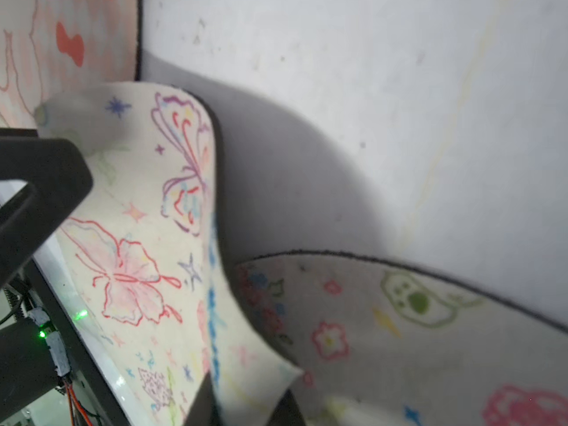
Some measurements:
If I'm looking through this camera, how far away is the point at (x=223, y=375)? About 2.5 inches.
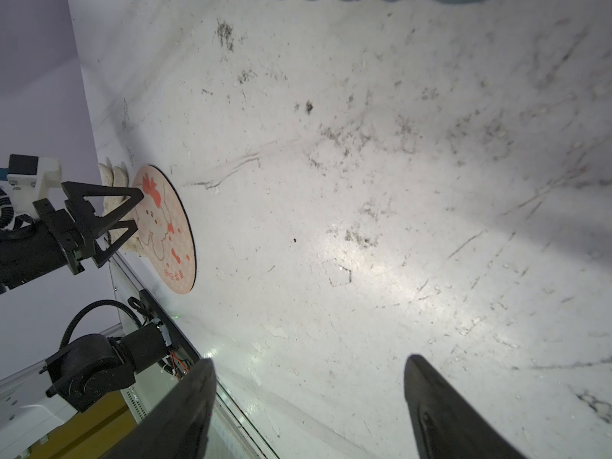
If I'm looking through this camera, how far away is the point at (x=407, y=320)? About 6.4 inches.
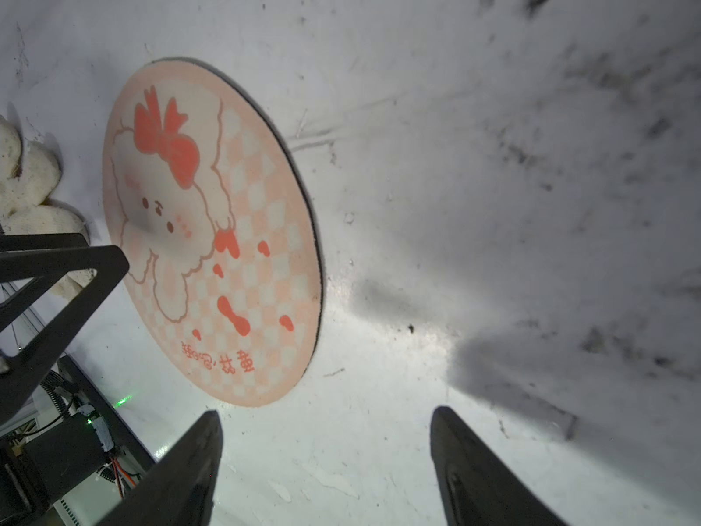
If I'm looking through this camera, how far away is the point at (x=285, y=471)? About 6.8 inches.
